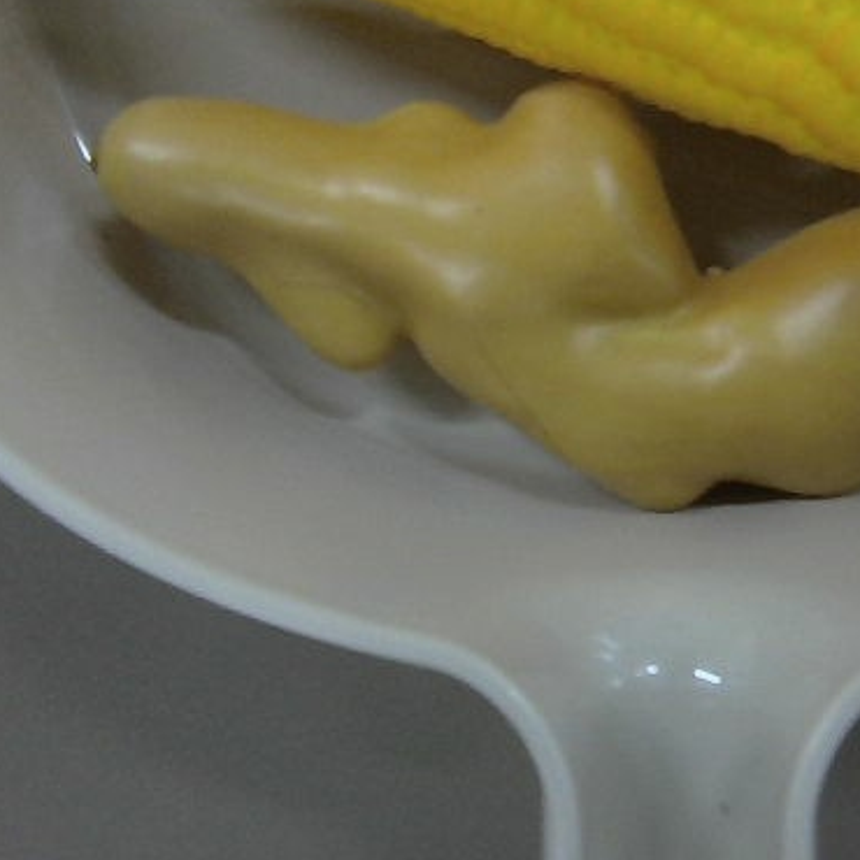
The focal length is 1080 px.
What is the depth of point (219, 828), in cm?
20.9
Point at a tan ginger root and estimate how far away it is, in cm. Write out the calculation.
Location: (517, 245)
Opposite edges: (514, 418), (616, 100)
Span in pixels = sqrt((616 - 514)^2 + (418 - 100)^2) = 334 px
Actual span ≈ 4.6 cm
Distance = focal length * actual span / span in pixels = 1080 * 4.6 / 334 = 14.9 cm
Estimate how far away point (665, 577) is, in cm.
14.8
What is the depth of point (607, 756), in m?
0.132
